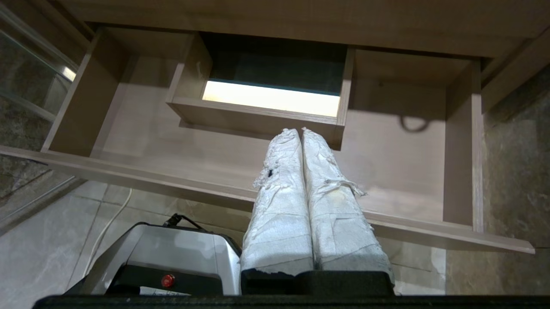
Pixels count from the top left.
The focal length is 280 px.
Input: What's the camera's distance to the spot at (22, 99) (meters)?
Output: 0.705 meters.
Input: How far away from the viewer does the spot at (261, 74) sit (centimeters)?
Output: 83.5 centimeters.
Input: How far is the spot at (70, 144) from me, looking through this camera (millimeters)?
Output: 712 millimeters.
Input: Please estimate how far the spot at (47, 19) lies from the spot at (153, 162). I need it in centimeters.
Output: 44.4 centimeters.
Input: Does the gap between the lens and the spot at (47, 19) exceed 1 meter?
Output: No.
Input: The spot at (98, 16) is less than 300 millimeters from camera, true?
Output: No.
